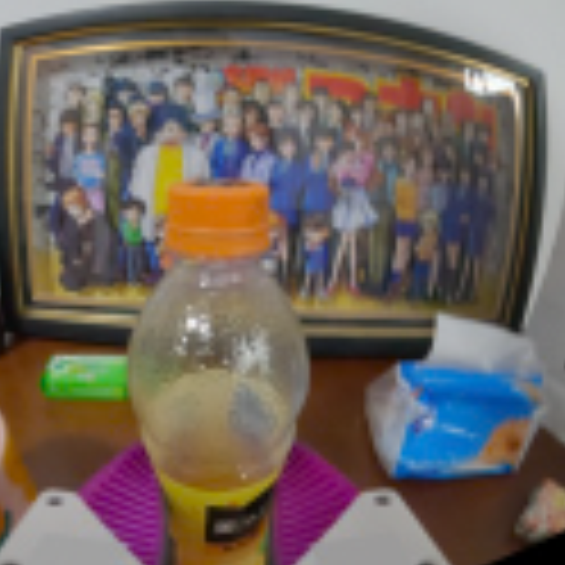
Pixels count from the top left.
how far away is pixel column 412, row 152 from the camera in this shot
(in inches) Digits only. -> 15.0
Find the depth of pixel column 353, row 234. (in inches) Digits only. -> 15.5
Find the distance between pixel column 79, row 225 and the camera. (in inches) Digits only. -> 14.3
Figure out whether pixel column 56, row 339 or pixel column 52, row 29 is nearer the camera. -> pixel column 52, row 29
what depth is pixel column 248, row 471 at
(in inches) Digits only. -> 3.7
